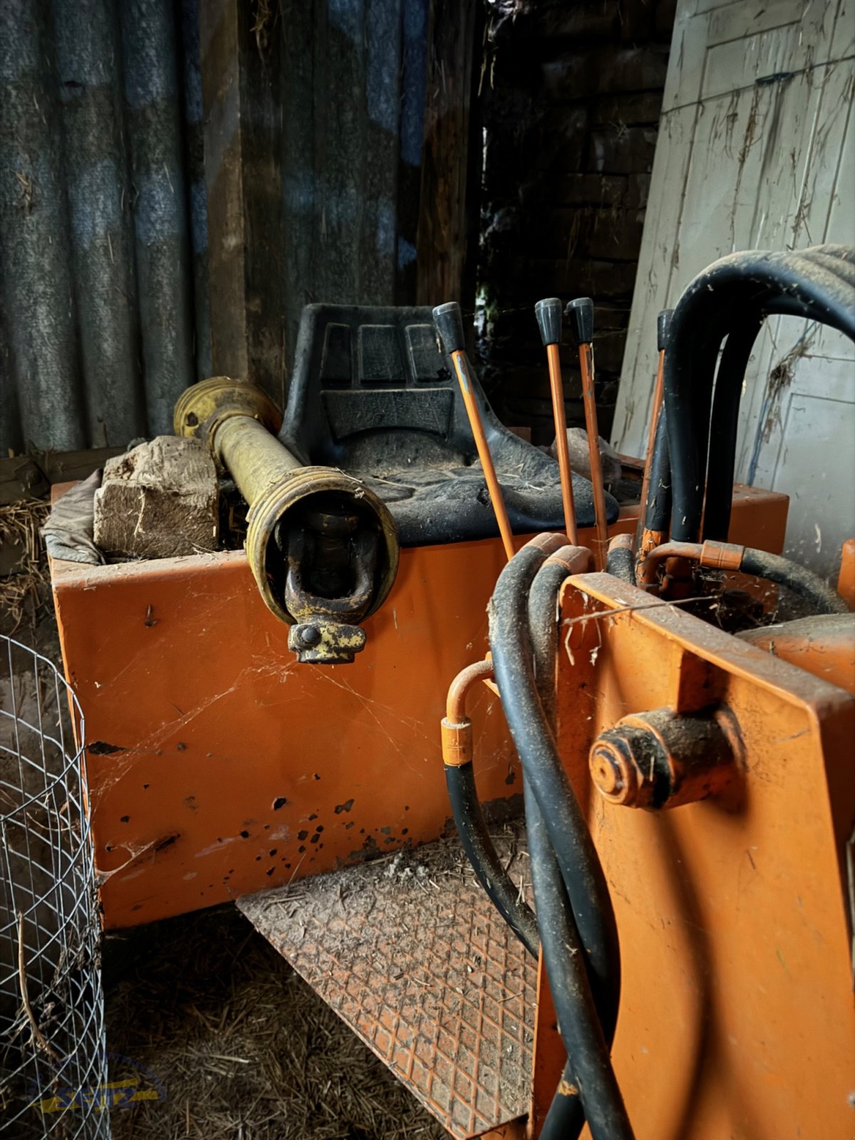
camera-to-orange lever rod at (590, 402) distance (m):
1.24
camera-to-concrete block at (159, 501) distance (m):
1.29
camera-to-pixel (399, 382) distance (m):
1.72
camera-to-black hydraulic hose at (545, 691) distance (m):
0.76
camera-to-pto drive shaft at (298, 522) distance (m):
1.19
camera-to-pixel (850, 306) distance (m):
0.66
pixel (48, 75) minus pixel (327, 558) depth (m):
0.58
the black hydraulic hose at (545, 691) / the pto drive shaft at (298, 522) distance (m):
0.53
